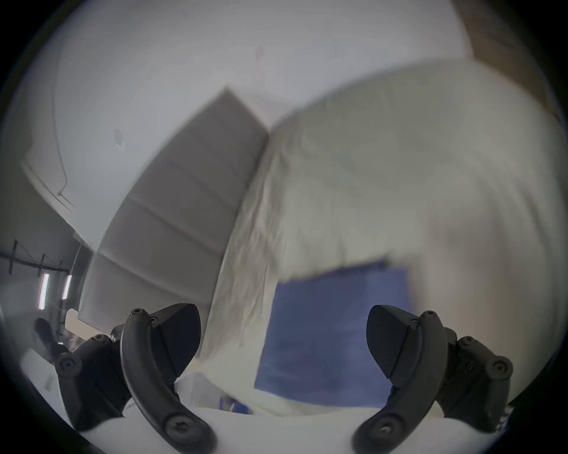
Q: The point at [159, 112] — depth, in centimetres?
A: Roughly 82.0 centimetres from the viewpoint.
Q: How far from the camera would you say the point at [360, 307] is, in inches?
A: 8.5 inches.
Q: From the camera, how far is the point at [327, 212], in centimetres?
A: About 36.0 centimetres from the camera.
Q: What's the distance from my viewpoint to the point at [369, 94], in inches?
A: It's 19.5 inches away.
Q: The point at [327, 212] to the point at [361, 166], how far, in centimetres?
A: 14.7 centimetres
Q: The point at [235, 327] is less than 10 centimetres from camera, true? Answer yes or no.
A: No.
